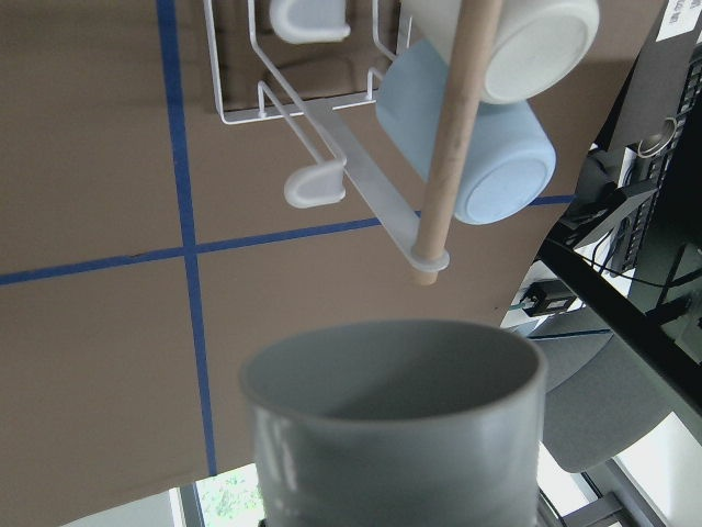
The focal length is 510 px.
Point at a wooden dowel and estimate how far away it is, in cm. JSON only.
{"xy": [478, 17], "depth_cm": 16.2}
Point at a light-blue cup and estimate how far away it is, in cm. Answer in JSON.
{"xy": [510, 164], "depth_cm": 23.4}
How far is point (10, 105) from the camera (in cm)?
28.3
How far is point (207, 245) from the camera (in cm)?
40.6
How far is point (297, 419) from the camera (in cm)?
7.9
